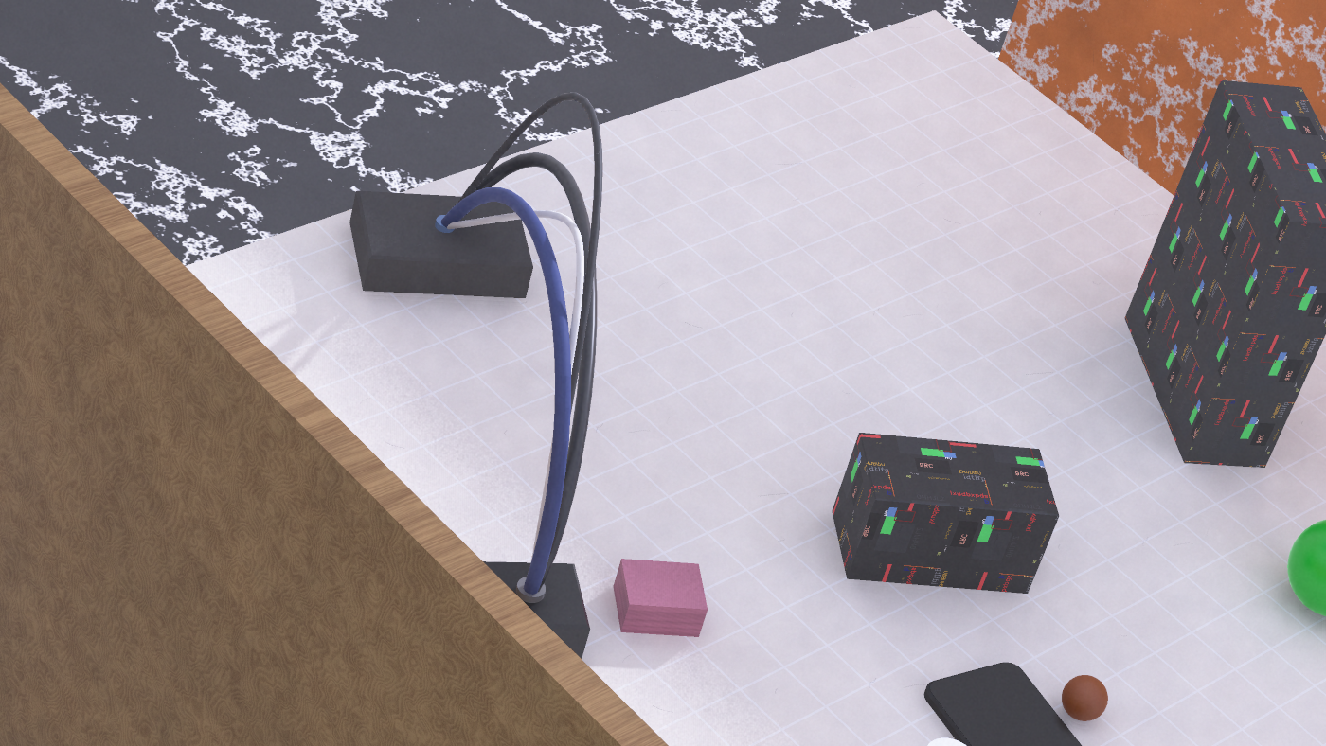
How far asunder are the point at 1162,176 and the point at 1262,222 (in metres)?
0.532

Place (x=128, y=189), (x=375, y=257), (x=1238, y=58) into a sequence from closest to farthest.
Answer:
(x=375, y=257)
(x=1238, y=58)
(x=128, y=189)

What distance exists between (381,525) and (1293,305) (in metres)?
0.817

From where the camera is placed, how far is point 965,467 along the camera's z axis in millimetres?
2095

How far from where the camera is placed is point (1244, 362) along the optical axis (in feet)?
7.248

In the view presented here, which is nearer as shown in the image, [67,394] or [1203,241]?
[67,394]

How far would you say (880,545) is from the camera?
6.821ft

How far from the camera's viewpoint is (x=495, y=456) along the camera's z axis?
2112 millimetres

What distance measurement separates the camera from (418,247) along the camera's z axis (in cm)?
220.9

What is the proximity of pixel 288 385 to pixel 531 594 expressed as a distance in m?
0.355

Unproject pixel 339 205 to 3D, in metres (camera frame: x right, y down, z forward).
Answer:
(-0.330, -0.171, 3.312)

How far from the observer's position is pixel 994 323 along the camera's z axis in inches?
92.21

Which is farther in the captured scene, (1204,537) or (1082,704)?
(1204,537)

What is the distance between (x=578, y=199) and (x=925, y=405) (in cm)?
31.2

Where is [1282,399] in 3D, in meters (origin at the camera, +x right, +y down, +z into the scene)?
(0.428, 0.018, 2.239)

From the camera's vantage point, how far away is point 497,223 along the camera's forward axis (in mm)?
2249

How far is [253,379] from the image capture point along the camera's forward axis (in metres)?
1.648
